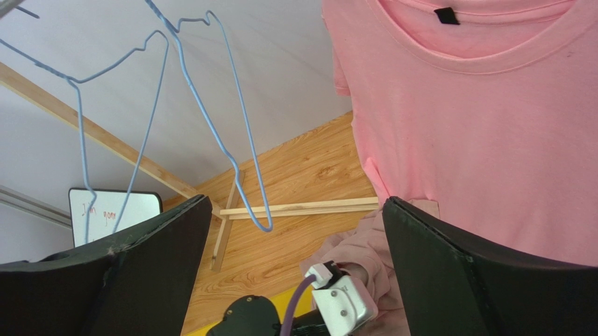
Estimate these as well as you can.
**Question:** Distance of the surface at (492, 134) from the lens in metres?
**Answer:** 0.299 m

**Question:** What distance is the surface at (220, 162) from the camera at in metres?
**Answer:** 0.859 m

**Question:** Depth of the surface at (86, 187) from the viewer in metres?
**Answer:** 0.817 m

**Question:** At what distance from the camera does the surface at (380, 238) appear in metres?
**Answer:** 0.469 m

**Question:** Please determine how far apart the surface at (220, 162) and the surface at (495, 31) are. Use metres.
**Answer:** 0.728 m

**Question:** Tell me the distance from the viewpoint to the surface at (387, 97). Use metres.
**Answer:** 0.398 m

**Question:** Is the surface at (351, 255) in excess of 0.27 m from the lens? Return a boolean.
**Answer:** True

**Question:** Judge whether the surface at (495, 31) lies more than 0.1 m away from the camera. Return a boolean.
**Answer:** True

